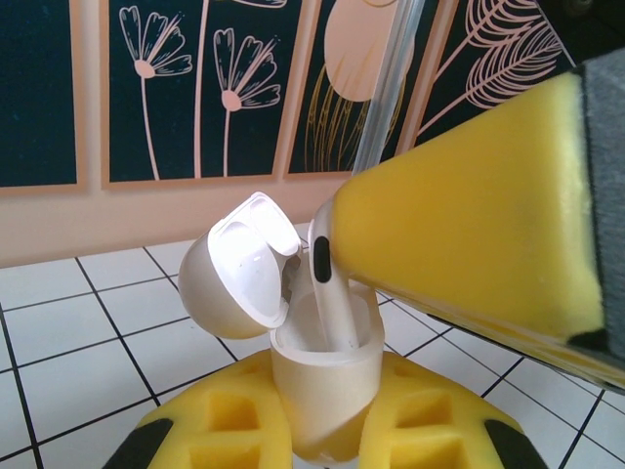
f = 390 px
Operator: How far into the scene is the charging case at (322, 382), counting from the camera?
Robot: roughly 2.5 inches
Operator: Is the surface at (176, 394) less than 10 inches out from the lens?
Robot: no
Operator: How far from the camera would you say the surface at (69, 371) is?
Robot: roughly 15.4 inches
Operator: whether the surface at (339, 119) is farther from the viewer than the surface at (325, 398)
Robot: yes
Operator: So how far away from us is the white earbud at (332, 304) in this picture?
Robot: roughly 2.8 inches
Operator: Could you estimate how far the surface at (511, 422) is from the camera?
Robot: roughly 2.5 inches
